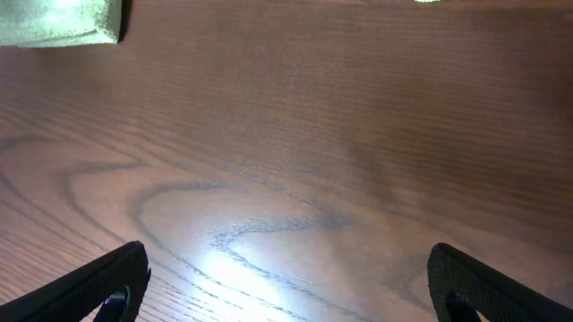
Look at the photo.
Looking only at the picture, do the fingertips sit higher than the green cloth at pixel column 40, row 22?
no

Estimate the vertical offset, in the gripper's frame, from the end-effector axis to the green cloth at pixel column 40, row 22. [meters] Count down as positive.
-0.076

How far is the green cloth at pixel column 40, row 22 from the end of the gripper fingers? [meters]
0.364

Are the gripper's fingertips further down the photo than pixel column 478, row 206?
yes

